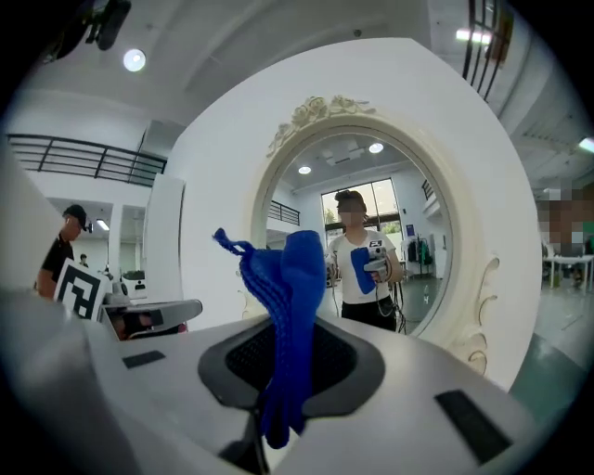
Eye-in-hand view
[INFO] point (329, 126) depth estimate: 11.4 inches
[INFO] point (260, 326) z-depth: 3.1 inches
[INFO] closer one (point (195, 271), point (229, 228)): point (229, 228)
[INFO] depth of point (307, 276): 3.6 inches
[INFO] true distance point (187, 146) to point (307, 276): 79.8 inches
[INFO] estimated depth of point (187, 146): 47.2 inches
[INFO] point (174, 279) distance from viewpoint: 32.6 inches
